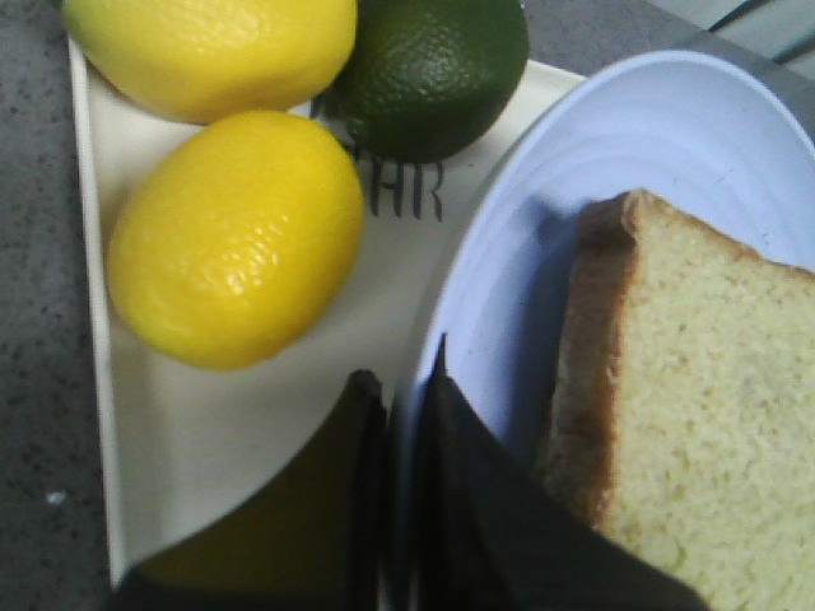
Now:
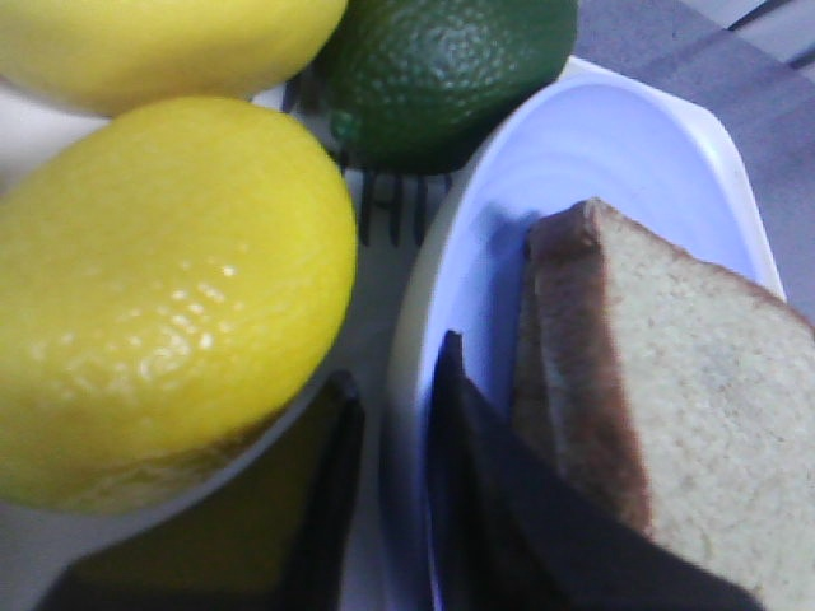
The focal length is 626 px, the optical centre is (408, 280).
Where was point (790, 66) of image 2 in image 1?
[776, 61]
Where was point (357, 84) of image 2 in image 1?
[365, 100]
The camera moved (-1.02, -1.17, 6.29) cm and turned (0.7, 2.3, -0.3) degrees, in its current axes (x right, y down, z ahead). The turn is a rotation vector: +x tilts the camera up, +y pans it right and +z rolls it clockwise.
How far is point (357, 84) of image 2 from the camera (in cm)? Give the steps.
In image 1: (365, 100)
Lens distortion: small
Without the rotation = (365, 100) rotated by (-0.7, -2.3, 0.3) degrees = (341, 107)
Parallax in y = 107 - 84 = 23 px
Pixels from centre = 107 - 280 = -173 px
Depth = (focal length * move down - pixels from centre * move ahead) / parallax = (626 * (-1.17) - (-173) * 6.29) / 23 = (-732.42 - (-1088.17)) / 23 = 355.75 / 23 = 15.5 cm
